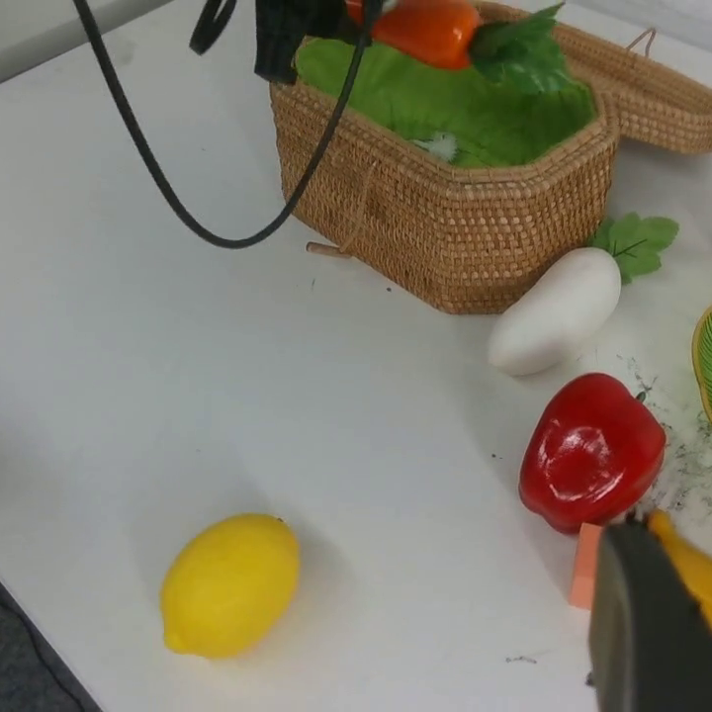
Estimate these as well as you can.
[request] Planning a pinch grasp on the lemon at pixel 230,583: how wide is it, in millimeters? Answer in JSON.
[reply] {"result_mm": 75}
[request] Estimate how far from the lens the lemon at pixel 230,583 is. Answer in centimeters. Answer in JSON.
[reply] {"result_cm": 48}
